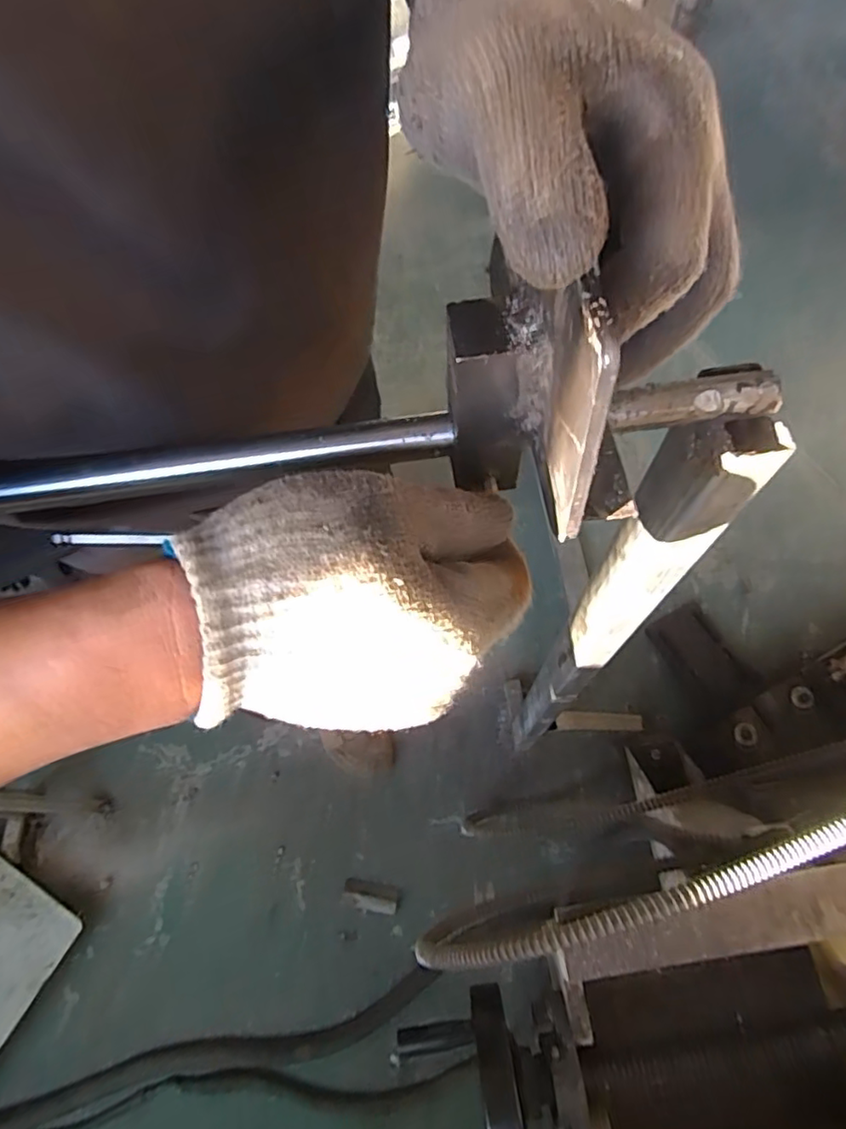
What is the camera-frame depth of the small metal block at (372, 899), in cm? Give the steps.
Opposite edges: (343, 891), (400, 903)
Real size parallel to the image plane ≈ 10.6 cm
Apparent size = √((400 − 343)² + (903 − 891)²) = 58 px
Focal length ≈ 600 px
Depth = focal length × real size ÷ apparent size = 600 × 10.6 ÷ 58 = 109.7 cm
